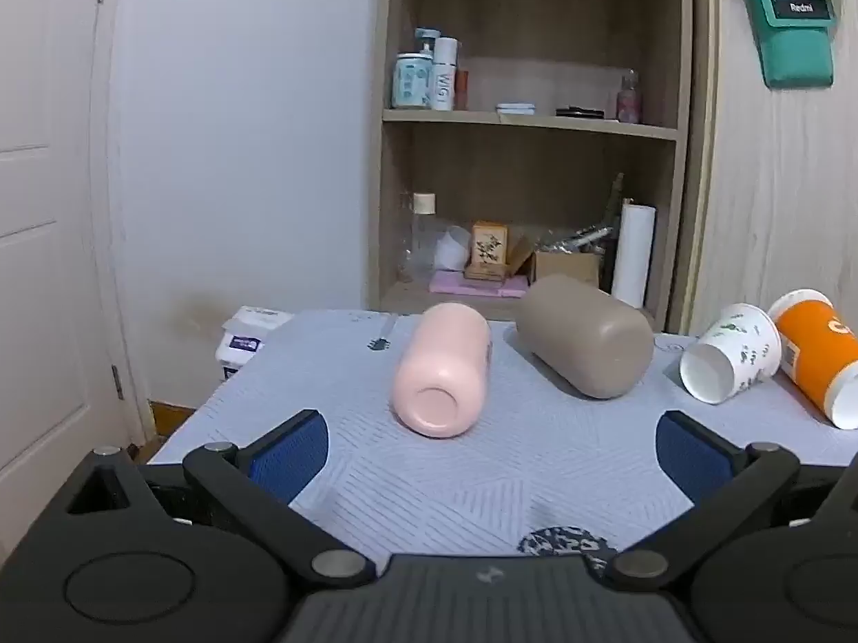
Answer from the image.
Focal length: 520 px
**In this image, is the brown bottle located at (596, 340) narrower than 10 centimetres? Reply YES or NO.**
YES

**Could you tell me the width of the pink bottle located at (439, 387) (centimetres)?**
5.6 centimetres

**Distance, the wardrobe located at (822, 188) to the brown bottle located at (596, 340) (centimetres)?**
60.6 centimetres

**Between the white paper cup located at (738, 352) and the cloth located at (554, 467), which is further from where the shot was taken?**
The white paper cup

